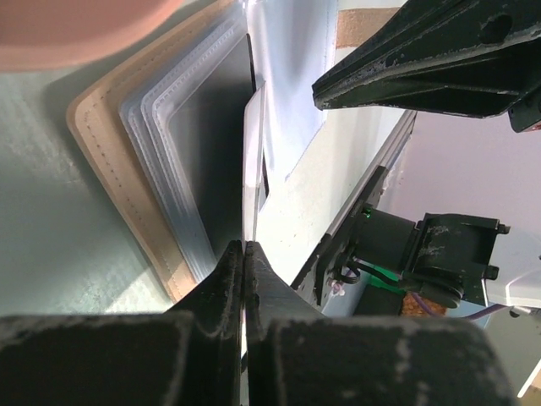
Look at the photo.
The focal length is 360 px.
how far apart the point at (470, 159) and the point at (267, 211)
Give it in inches. Return JSON.
=> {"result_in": 22.2}
I need to know: is the point at (310, 235) over 6.7 inches from the camera? Return JSON.
=> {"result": true}
Which is more close to camera, the point at (460, 50) or the point at (293, 49)? Return JSON.
=> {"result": "point at (460, 50)"}
Range to the point at (267, 211), in inches? Return JSON.
=> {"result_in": 8.6}
Check which of the point at (486, 104) and the point at (470, 159) is farther from the camera. Return JSON.
=> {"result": "point at (470, 159)"}
I want to know how far the point at (460, 50) is from the point at (293, 49). Give it in inches. Return JSON.
=> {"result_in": 2.8}
